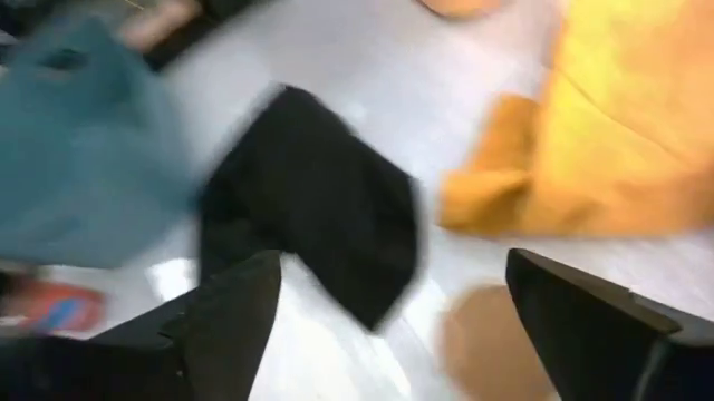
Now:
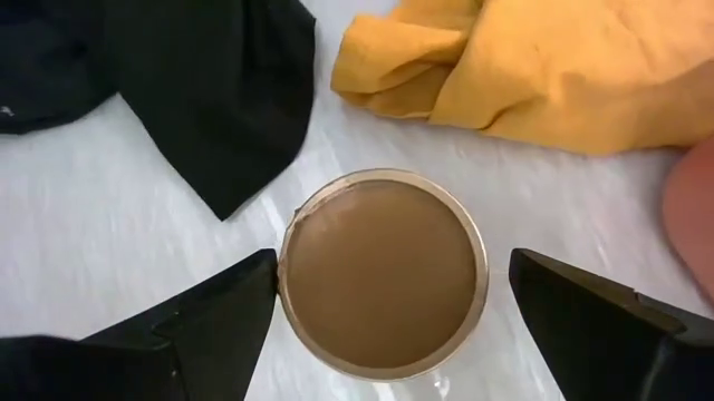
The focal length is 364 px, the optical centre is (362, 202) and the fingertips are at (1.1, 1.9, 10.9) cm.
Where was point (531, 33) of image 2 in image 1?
[577, 162]
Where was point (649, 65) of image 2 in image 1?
[682, 163]
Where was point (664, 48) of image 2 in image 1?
[690, 148]
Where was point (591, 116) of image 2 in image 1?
[651, 208]
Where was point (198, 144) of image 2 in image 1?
[349, 278]
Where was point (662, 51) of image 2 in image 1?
[689, 151]
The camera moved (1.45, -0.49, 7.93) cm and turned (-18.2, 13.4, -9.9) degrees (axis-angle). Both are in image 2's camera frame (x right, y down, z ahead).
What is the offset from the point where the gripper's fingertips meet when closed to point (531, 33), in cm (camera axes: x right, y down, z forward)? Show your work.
Same point in image 1: (577, 162)
Lens distortion: small
With the camera's turn undone = (577, 162) rotated by (18.2, -13.4, 9.9) degrees = (498, 79)
Shift in y = 79 − 33 = 46 px
Pixels from centre = 79 − 202 = -123 px
Depth = (focal length × move down − pixels from centre × move ahead) ÷ shift = (364 × (-0.49) − (-123) × 7.93) ÷ 46 = (-178.36 − (-975.39)) ÷ 46 = 797.03 ÷ 46 = 17.3 cm
Right of the camera = (x − centre x) × depth ÷ focal length = (531 − 362) × 17.3 ÷ 364 = 8.0 cm
Down from the camera = (y − centre y) × depth ÷ focal length = (33 − 202) × 17.3 ÷ 364 = -8.0 cm
Offset = (right, down, depth) − fingertips = (8.0, -8.0, 17.3) − (1.1, 1.9, 10.9) = (6.9, -9.9, 6.4) cm
Would closing now pinch that exact spot? no
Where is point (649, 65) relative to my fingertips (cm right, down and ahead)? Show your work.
Same point in image 1: (682, 163)
Lens distortion: small
With the camera's turn undone = (682, 163) rotated by (18.2, -13.4, 9.9) degrees = (579, 100)
Shift in x = 579 − 649 = -70 px
Pixels from centre = 579 − 362 = 217 px
Depth = (focal length × move right − pixels from centre × move ahead) ÷ shift = (364 × 1.45 − 217 × 7.93) ÷ (-70) = (527.8 − 1720.81) ÷ (-70) = -1193.01 ÷ (-70) = 17.0 cm
Right of the camera ≈ 13.6 cm
Down from the camera ≈ -6.5 cm
Offset = (right, down, depth) − fingertips = (13.6, -6.5, 17.0) − (1.1, 1.9, 10.9) = (12.5, -8.4, 6.1) cm
Would closing now pinch that exact spot? no
